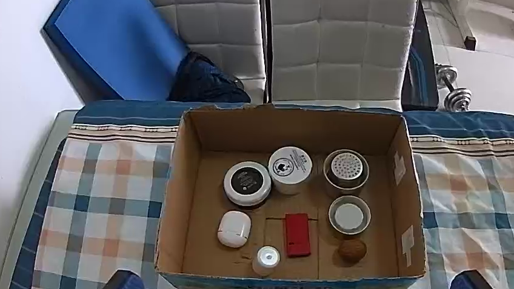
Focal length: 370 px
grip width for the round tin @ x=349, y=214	6.4 cm.
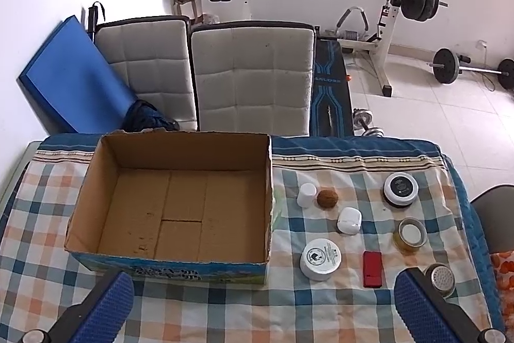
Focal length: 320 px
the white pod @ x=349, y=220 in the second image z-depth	59.0 cm.
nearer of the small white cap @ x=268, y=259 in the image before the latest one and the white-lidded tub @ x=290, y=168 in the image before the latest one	The small white cap.
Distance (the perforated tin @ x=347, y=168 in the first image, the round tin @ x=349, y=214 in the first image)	7.0 cm.
